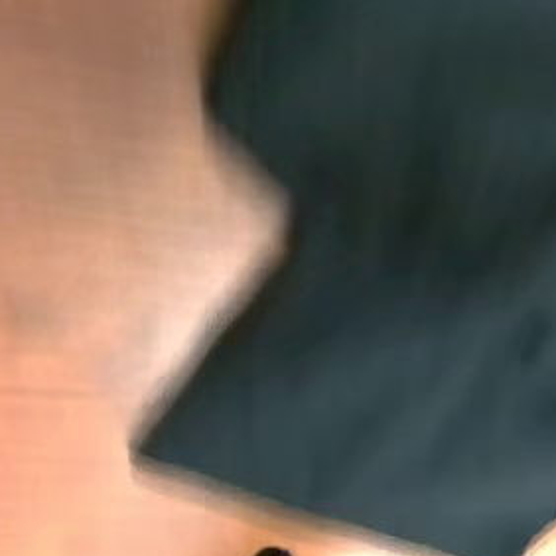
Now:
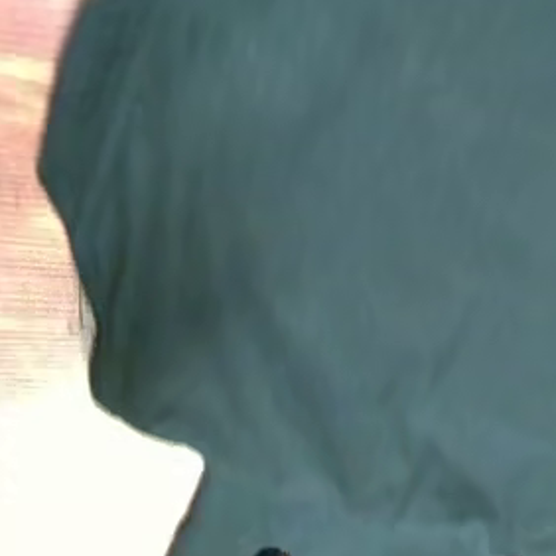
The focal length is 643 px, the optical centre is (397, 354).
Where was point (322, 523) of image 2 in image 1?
[476, 463]
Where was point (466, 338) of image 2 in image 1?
out of view
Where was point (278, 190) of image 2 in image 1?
out of view
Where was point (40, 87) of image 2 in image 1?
out of view
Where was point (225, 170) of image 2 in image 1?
out of view
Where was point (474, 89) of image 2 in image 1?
out of view
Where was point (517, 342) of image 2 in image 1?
out of view
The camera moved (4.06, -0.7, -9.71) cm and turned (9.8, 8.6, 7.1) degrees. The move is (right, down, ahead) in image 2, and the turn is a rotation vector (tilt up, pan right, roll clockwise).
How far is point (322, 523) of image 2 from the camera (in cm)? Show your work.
Same point in image 1: (476, 463)
Lens distortion: small
Corrected for the turn = (476, 463) rotated by (-9.8, -8.6, -7.1) degrees = (401, 574)
Shift in x = 401 - 322 = 79 px
Pixels from centre = 401 - 397 = 4 px
Depth = (focal length · move right - pixels from centre · move ahead) / shift = (643 · 4.06 - 4 · (-9.71)) / 79 = (2610.58 - (-38.84)) / 79 = 2649.42 / 79 = 33.5 cm
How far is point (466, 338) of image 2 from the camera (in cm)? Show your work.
Same point in image 1: out of view, so can't triangulate
Depth ≈ 31.5 cm
